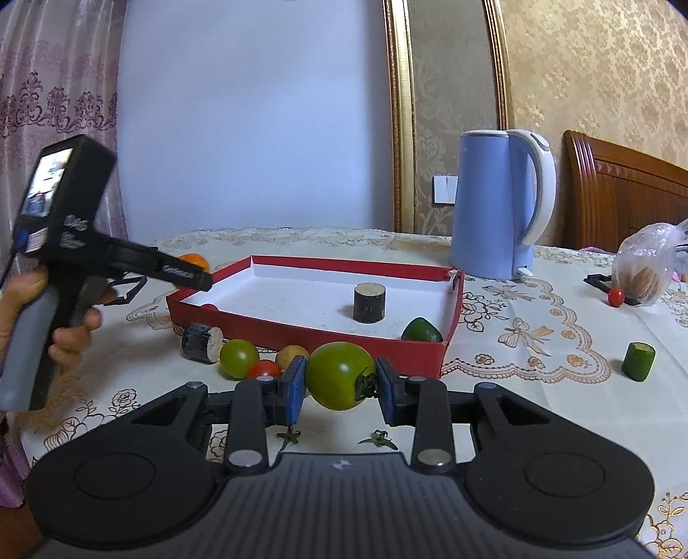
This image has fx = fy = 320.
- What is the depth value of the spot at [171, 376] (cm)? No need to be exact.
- 26 cm
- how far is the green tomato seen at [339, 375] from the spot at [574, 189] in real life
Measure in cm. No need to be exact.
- 115 cm
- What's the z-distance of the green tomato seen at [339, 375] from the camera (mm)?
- 128 mm
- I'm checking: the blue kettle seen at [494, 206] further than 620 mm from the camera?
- No
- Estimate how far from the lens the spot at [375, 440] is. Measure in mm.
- 191 mm
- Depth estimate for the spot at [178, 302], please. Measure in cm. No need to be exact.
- 34 cm
